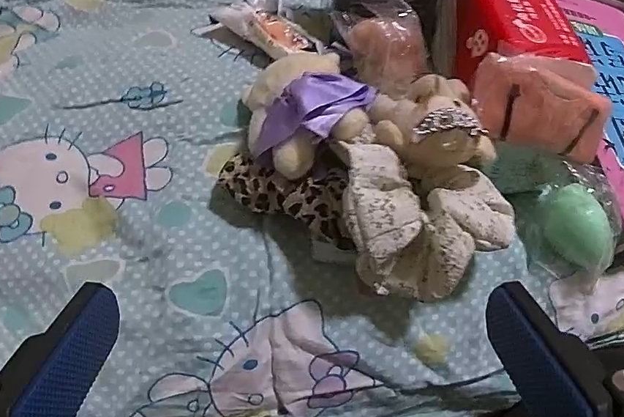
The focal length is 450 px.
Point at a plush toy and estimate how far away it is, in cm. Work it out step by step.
Pixel: (300, 100)
Edge pixels: (248, 148), (345, 77)
Size in the image = √((345 - 248)² + (148 - 77)²) = 120 px
Actual size ≈ 6.2 cm
Depth = focal length · actual size / size in the image = 450 · 6.2 / 120 = 23.2 cm
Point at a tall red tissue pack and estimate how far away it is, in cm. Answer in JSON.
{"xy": [499, 7], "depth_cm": 24.3}
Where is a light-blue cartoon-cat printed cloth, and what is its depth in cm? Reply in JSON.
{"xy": [7, 119], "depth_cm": 24.8}
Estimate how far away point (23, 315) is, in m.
0.192
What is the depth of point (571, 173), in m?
0.233
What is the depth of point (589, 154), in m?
0.233
